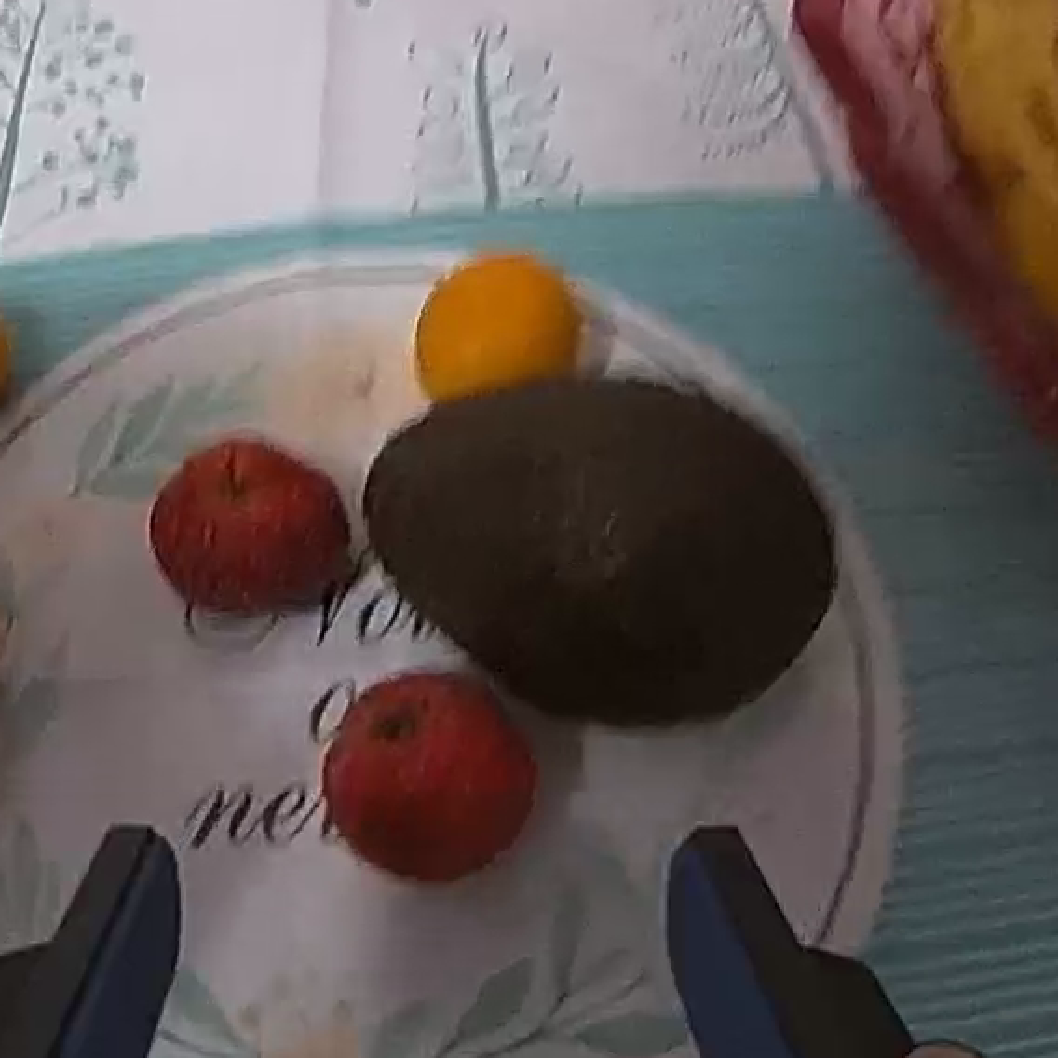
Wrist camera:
Operator: Find a small red apple and give the pixel.
Robot: (429, 773)
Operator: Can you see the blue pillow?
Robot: No
